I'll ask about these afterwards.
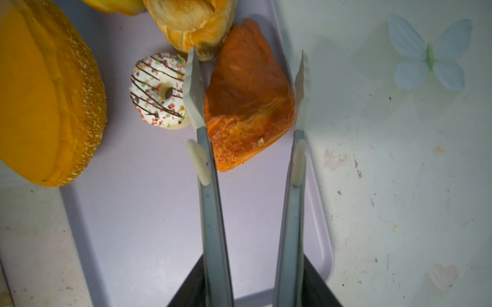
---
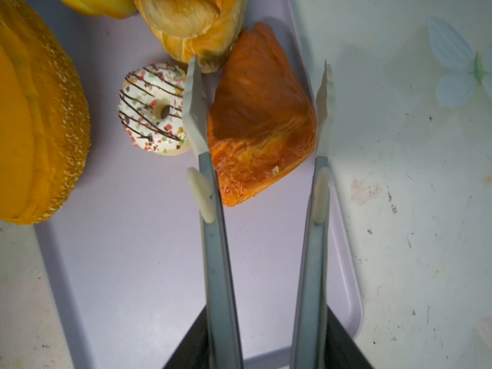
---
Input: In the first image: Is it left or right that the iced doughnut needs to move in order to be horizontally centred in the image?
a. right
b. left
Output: a
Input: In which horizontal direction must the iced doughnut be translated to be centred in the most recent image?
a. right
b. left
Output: a
